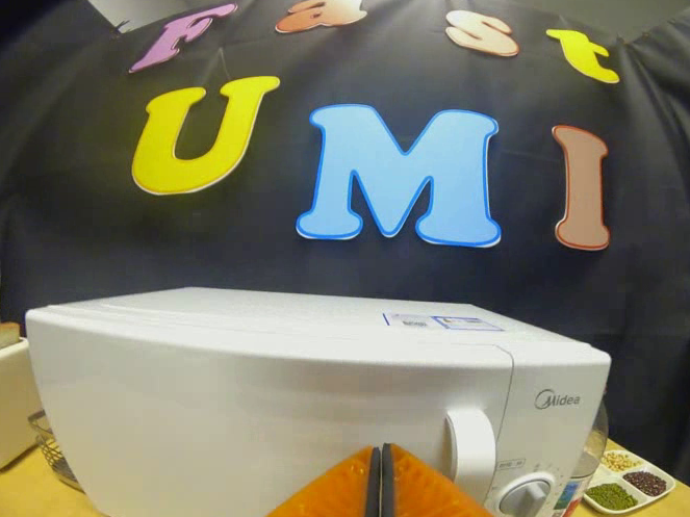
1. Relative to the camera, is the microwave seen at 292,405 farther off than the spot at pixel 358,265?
no
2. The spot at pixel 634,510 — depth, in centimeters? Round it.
Roughly 17 centimeters from the viewpoint.
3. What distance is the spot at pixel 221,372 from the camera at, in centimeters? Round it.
About 15 centimeters.
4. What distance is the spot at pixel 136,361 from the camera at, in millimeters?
Roughly 149 millimeters.
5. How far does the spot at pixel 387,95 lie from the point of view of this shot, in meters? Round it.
0.57 meters.
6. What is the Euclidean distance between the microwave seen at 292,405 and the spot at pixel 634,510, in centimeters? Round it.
My estimate is 43 centimeters.
